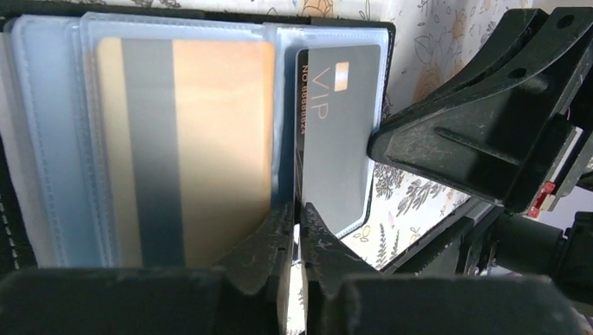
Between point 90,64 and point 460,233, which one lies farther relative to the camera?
point 460,233

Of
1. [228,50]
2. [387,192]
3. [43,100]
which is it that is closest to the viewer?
[43,100]

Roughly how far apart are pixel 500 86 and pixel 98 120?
6.61 inches

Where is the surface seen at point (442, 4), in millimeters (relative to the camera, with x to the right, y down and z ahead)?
(85, -95, 213)

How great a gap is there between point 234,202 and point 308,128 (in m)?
0.040

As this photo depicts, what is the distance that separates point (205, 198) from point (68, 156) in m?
0.040

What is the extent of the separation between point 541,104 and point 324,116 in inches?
4.47

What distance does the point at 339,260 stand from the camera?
86mm

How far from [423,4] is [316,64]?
10.2 centimetres

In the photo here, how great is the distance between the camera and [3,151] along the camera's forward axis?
0.270 feet

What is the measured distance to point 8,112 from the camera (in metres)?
0.080

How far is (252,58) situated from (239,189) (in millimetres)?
42

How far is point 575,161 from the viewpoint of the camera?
0.177m

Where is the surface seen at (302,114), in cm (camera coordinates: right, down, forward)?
(0.2, -1.9, 13.6)

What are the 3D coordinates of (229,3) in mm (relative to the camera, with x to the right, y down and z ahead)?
(-21, -51, 114)

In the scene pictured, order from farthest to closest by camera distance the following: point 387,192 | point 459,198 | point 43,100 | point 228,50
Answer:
point 459,198 → point 387,192 → point 228,50 → point 43,100

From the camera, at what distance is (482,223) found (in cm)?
38.0

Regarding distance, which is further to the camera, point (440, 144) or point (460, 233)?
point (460, 233)

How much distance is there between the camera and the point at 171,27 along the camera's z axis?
9.4 cm

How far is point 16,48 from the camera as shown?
7.6cm

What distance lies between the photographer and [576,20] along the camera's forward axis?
0.168m

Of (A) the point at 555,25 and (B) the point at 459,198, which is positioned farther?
(B) the point at 459,198

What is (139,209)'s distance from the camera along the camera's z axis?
0.335 feet
